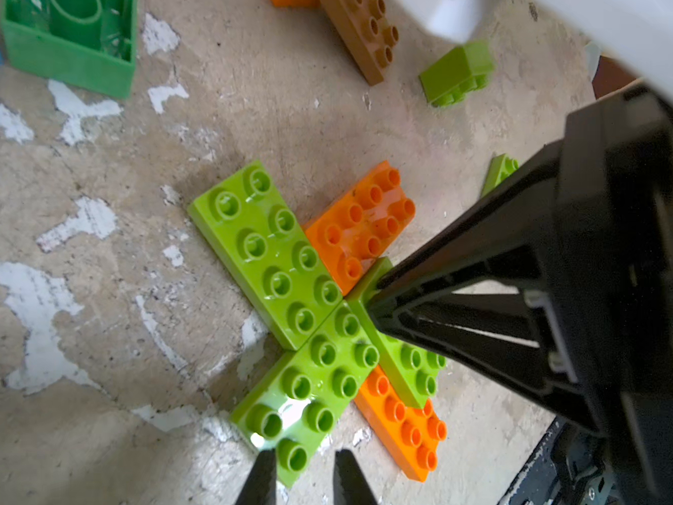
the lime brick at (x=246, y=222) physical width (millimetres): 32
the lime brick at (x=246, y=222) distance from lens (millimetres): 124
the lime brick at (x=246, y=222) span (millimetres): 62
